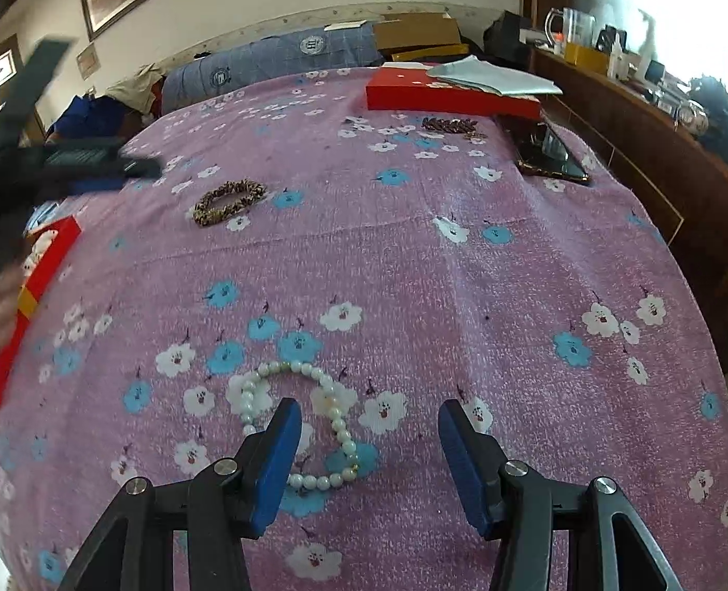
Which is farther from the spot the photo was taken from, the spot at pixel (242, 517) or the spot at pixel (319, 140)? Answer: the spot at pixel (319, 140)
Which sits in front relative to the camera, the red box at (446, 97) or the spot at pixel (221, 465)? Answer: the spot at pixel (221, 465)
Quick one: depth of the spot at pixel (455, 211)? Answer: 8.5 in
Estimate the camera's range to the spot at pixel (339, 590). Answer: 3.2 in
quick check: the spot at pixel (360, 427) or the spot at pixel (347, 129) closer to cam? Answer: the spot at pixel (360, 427)
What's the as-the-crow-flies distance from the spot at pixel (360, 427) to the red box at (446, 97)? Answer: 15.7 in
